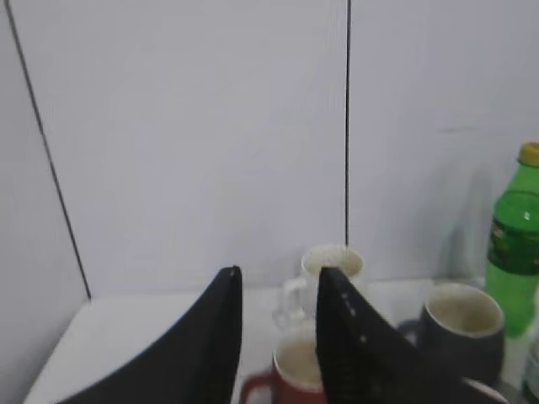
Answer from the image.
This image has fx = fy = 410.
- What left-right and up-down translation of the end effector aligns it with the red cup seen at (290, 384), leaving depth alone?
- right: 14 mm and down: 222 mm
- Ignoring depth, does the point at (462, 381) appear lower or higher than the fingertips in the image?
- lower
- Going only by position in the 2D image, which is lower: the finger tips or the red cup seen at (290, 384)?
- the red cup seen at (290, 384)
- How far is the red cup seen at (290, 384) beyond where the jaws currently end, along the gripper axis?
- approximately 187 mm
